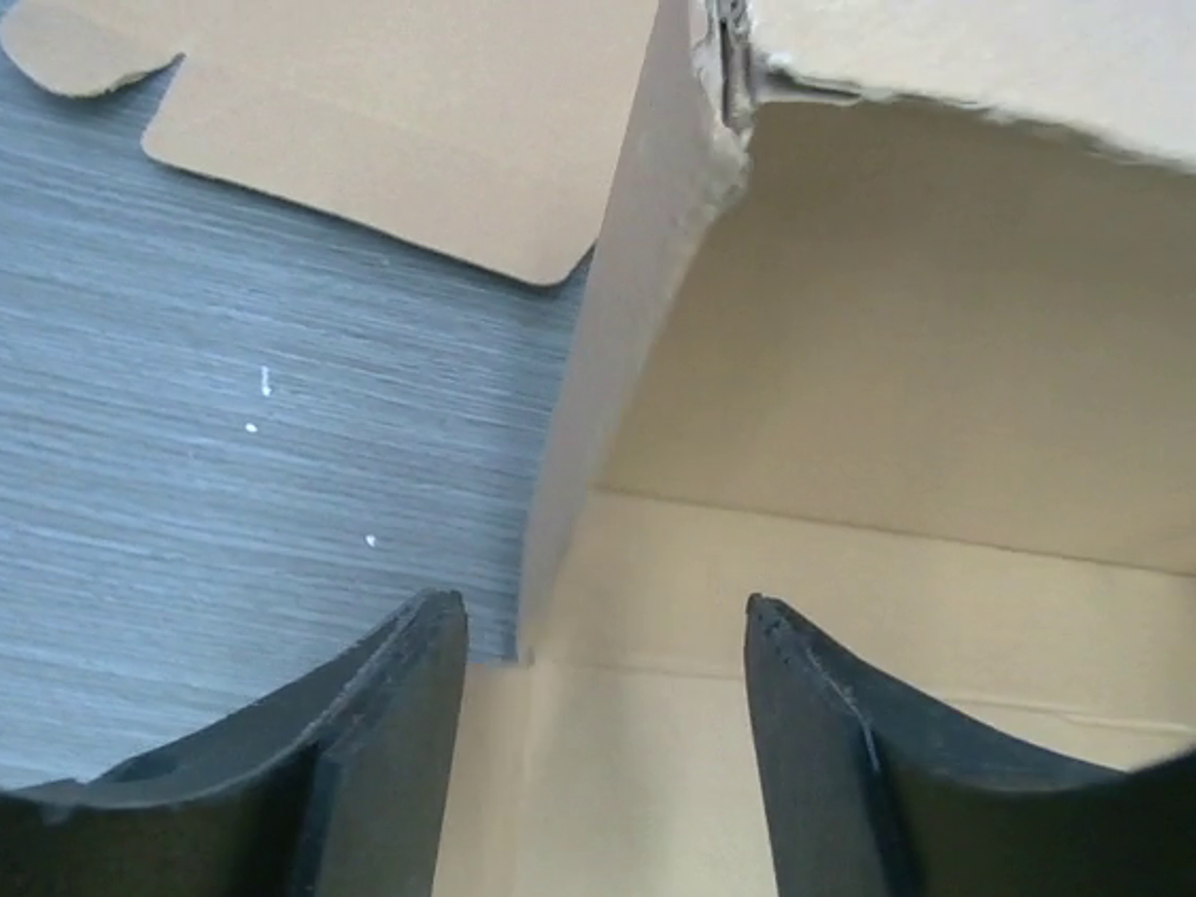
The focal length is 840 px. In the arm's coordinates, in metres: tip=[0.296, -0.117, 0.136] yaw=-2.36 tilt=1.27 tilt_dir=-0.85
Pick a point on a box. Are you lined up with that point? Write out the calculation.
Box: at (1010, 494)
Spot straight below the gripper: (533, 717)
Offset right in the picture ≈ 0.145 m
Offset up in the picture ≈ 0.066 m
Picture right, in the arm's axes = (cos(yaw), sin(yaw)) = (cos(-2.36), sin(-2.36)) = (-0.710, -0.704)
Picture up, in the arm's axes = (-sin(yaw), cos(yaw)) = (0.704, -0.710)
Move = offset right × picture right + offset up × picture up = 0.145 × (-0.710, -0.704) + 0.066 × (0.704, -0.710) = (-0.056, -0.149) m
New position = tip + move = (0.296, -0.117) + (-0.056, -0.149) = (0.240, -0.266) m
Distance to move = √((-0.056)² + (-0.149)²) = 0.159 m
Lined up (within 0.02 m)? 0.159 ≥ 0.02, so no
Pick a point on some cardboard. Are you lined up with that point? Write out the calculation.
Cardboard: at (457, 128)
Spot straight below the gripper: (533, 717)
Offset right in the picture ≈ -0.039 m
Offset up in the picture ≈ 0.226 m
Picture right, in the arm's axes = (cos(yaw), sin(yaw)) = (cos(-2.36), sin(-2.36)) = (-0.710, -0.704)
Picture up, in the arm's axes = (-sin(yaw), cos(yaw)) = (0.704, -0.710)
Move = offset right × picture right + offset up × picture up = -0.039 × (-0.710, -0.704) + 0.226 × (0.704, -0.710) = (0.187, -0.133) m
New position = tip + move = (0.296, -0.117) + (0.187, -0.133) = (0.483, -0.250) m
Distance to move = √(0.187² + (-0.133)²) = 0.229 m
Lined up (within 0.02 m)? 0.229 ≥ 0.02, so no
